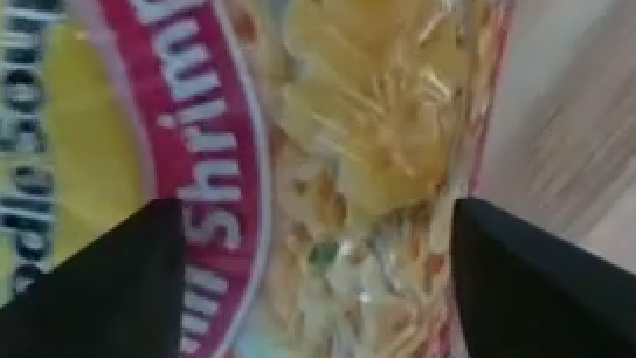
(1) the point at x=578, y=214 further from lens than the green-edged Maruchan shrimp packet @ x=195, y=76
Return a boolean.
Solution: true
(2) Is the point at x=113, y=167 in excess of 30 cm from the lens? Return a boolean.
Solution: false
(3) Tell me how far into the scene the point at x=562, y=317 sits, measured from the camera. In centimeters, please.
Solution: about 7.9 cm
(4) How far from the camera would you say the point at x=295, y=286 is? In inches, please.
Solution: about 4.6 in
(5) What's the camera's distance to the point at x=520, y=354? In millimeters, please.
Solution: about 89 mm
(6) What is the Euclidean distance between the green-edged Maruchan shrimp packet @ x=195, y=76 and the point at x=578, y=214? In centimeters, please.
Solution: about 10.5 cm
